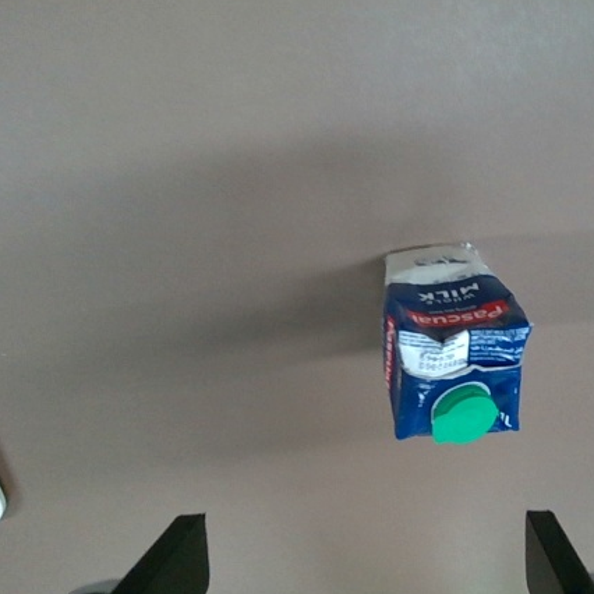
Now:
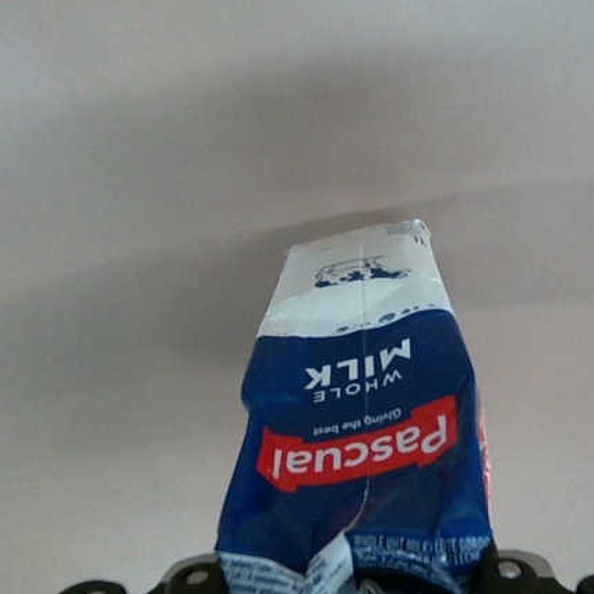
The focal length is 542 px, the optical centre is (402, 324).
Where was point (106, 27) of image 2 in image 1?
[245, 89]
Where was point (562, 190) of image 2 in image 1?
[573, 217]
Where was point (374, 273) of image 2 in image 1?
[451, 261]
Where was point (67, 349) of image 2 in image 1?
[170, 338]
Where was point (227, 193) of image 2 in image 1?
[319, 213]
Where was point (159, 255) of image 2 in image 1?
[258, 261]
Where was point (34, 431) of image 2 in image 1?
[128, 411]
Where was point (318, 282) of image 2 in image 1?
[417, 263]
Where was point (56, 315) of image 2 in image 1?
[166, 309]
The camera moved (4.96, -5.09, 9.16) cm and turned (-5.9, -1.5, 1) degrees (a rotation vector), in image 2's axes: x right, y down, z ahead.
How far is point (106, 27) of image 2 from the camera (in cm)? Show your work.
Same point in image 1: (245, 89)
Lens distortion: small
Corrected for the turn = (245, 89) rotated by (5.9, 1.5, -1) degrees = (248, 24)
Disparity in x = 248 - 106 = 142 px
Pixels from centre = 248 - 402 = -154 px
Depth = (focal length * move right - pixels from centre * move ahead) / disparity = (542 * 4.96 - (-154) * 9.16) / 142 = (2688.32 - (-1410.64)) / 142 = 4098.96 / 142 = 28.9 cm
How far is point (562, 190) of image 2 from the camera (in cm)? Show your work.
Same point in image 1: (573, 217)
Lens distortion: small
Corrected for the turn = (573, 217) rotated by (5.9, 1.5, -1) degrees = (591, 153)
Disparity in y = 153 - 190 = -37 px
Pixels from centre = 153 - 324 = -171 px
Depth = (focal length * move down - pixels from centre * move ahead) / disparity = (542 * (-5.09) - (-171) * 9.16) / (-37) = (-2758.78 - (-1566.36)) / (-37) = -1192.42 / (-37) = 32.2 cm
